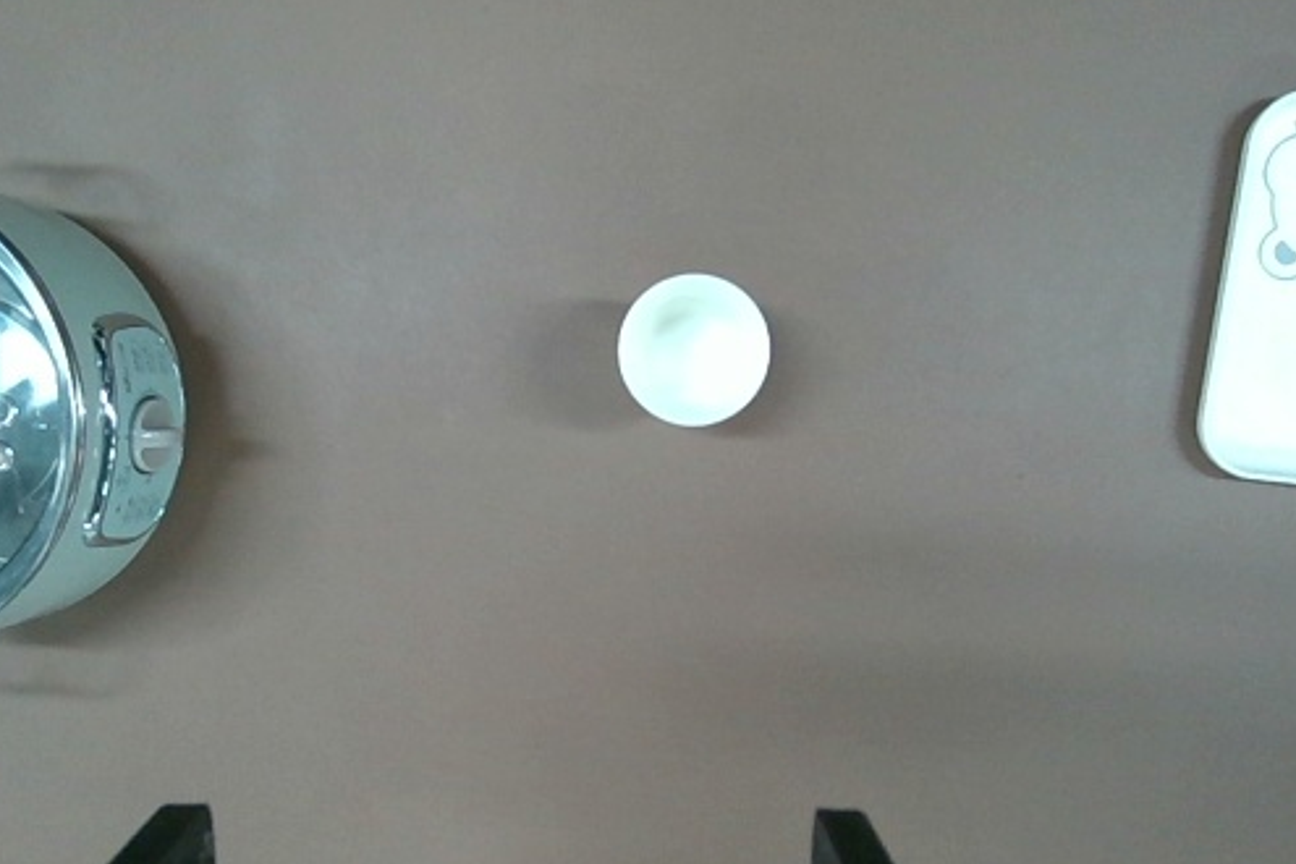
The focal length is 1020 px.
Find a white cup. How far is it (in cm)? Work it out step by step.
Pixel: (692, 336)
Edges: (619, 350), (768, 350)
Size in the image = 768 - 619 = 149 px
Real size ≈ 7.7 cm
Distance from the camera = focal length · real size / size in the image = 1020 · 7.7 / 149 = 52.7 cm
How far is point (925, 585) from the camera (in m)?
0.608
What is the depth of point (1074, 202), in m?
0.586
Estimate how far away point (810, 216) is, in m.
0.592
